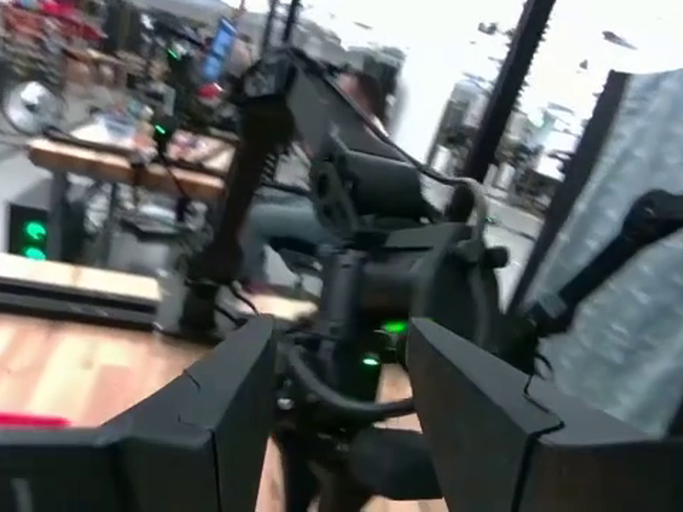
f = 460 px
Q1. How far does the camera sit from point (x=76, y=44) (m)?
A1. 4.07 m.

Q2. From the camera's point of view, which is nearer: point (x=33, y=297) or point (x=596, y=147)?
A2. Point (x=33, y=297).

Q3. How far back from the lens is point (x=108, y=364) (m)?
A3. 0.59 m.

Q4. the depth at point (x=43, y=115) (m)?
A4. 3.45 m.

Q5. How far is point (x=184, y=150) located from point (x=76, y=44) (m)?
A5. 3.16 m.

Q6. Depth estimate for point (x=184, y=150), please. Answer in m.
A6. 1.93 m.

